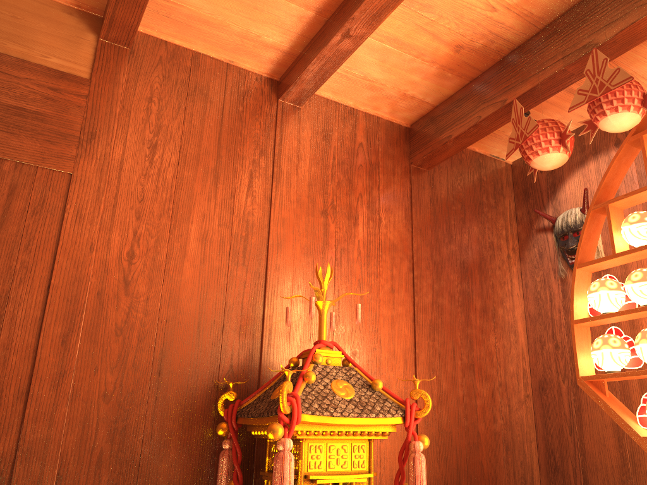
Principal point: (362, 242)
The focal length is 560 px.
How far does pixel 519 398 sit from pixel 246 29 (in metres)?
2.33

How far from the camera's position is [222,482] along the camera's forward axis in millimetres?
2022

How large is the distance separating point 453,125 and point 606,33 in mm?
872

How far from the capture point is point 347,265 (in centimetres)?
268

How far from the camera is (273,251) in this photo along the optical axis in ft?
8.13

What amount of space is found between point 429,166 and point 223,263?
1321 mm

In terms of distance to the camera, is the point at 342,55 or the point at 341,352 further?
the point at 342,55

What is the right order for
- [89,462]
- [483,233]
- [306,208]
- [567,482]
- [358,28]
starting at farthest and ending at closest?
[483,233], [567,482], [306,208], [358,28], [89,462]

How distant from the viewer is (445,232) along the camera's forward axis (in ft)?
10.2

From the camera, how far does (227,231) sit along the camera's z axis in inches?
94.2

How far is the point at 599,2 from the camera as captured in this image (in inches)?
85.7

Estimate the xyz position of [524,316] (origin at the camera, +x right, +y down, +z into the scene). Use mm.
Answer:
(940, 432, 3251)

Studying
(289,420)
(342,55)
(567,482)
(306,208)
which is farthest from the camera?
(567,482)

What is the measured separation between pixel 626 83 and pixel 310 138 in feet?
4.77

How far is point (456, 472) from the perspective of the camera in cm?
269

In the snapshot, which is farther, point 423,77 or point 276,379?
point 423,77

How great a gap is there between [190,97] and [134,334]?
1.07 m

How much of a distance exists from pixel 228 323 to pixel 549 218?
73.9 inches

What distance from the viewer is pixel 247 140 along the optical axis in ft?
8.44

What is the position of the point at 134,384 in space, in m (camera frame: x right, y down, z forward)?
(-0.83, 0.52, 2.03)

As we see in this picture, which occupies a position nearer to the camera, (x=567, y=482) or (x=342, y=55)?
(x=342, y=55)

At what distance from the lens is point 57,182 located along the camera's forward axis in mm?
2079

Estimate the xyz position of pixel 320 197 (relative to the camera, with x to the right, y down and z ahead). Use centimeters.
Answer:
(-20, -22, 271)
